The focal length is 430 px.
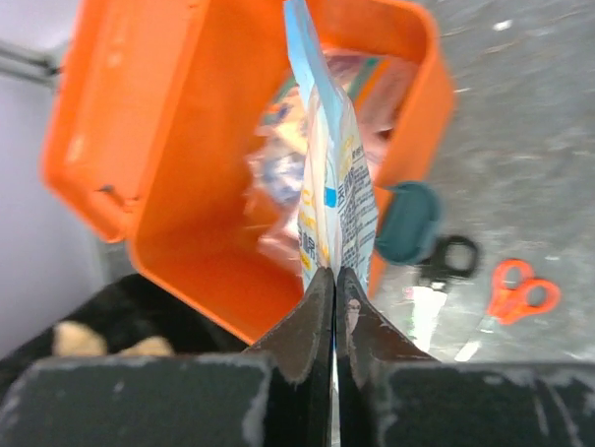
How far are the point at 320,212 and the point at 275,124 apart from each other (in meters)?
0.233

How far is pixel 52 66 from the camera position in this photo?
1.846 ft

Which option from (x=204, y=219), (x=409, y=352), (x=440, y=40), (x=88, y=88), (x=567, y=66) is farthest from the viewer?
(x=88, y=88)

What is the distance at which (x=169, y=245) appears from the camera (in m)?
0.338

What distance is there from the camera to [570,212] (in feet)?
0.943

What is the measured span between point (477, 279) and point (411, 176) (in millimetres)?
101

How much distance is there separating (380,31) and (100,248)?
0.406m

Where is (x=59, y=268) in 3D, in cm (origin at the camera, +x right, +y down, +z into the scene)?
(-28.6, 5.4, 54.5)

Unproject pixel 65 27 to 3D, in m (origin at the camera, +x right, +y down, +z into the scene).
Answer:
(-0.267, -0.228, 0.520)

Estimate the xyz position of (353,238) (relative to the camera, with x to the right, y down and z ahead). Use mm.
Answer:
(19, 5, 143)

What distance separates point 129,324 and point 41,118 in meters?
0.332

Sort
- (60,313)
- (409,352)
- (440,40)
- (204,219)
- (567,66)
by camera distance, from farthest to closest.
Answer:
(60,313) → (204,219) → (440,40) → (567,66) → (409,352)

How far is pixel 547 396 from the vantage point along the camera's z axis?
0.030m

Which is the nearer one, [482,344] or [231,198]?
[482,344]

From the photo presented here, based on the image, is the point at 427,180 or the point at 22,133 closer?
the point at 427,180

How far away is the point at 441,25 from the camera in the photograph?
1.070 ft

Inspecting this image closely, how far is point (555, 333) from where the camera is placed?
0.295 metres

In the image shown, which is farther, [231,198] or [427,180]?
[231,198]

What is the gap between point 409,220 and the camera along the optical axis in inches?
9.19

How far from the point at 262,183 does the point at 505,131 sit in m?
0.206

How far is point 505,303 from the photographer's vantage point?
308 millimetres

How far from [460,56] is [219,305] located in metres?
0.260

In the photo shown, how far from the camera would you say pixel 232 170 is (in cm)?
37.2
